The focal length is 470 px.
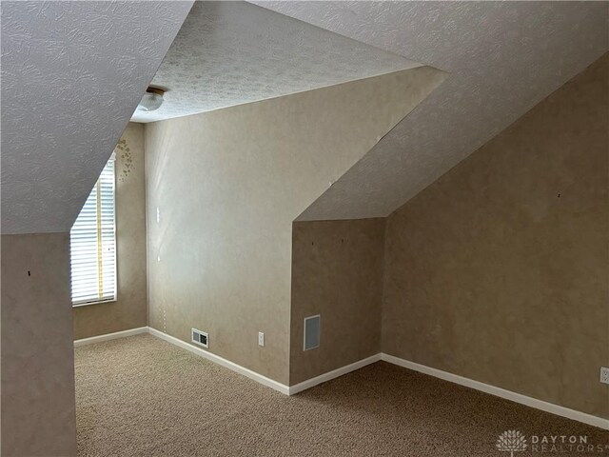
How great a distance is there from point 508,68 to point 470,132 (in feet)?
2.48

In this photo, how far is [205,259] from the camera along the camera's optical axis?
4.48m

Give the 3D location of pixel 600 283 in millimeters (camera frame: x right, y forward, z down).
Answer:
(2050, 3275, 378)

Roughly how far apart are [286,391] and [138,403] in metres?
1.12

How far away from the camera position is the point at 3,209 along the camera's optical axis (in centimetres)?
209

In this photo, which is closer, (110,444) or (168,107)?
(110,444)

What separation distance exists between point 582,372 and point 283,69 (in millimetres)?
2939

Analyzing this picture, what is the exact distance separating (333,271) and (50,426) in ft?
7.57

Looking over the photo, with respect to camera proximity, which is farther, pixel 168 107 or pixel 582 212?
pixel 168 107

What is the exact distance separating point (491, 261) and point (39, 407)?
3235mm

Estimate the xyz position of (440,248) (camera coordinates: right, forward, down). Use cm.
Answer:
(118, 411, 17)

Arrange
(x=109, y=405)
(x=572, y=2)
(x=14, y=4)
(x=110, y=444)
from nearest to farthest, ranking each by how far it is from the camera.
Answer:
(x=14, y=4) < (x=572, y=2) < (x=110, y=444) < (x=109, y=405)

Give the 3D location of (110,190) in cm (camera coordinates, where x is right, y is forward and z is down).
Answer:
(-203, 496, -39)

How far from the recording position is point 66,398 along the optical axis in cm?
253

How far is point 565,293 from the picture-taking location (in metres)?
3.43

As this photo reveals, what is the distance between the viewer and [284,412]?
3.44 meters

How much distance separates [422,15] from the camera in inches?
77.4

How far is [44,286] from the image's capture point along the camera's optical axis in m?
2.39

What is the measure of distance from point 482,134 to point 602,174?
85 cm

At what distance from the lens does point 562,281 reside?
3.44 m

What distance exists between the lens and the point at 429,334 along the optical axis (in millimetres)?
4215

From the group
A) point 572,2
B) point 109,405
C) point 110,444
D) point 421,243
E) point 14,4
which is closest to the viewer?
point 14,4
